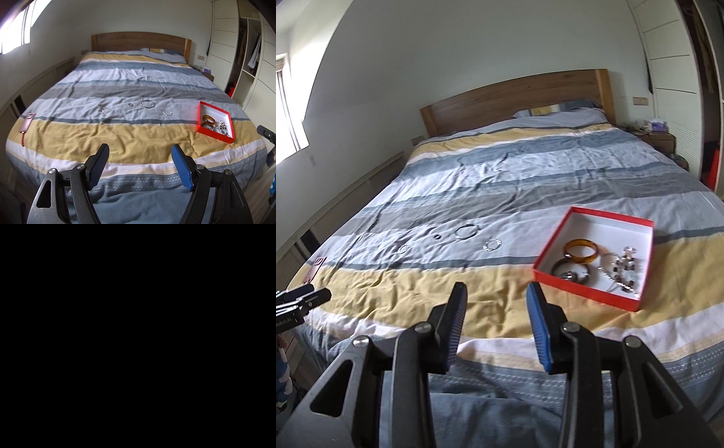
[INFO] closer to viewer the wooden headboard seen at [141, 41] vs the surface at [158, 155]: the surface at [158, 155]
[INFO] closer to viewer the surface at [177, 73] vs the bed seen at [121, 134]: the bed seen at [121, 134]
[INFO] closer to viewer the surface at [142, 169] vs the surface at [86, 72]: the surface at [142, 169]
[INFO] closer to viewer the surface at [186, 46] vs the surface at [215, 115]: the surface at [215, 115]
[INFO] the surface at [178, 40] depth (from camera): 150 cm
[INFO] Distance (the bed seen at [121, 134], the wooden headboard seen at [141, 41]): 183 cm
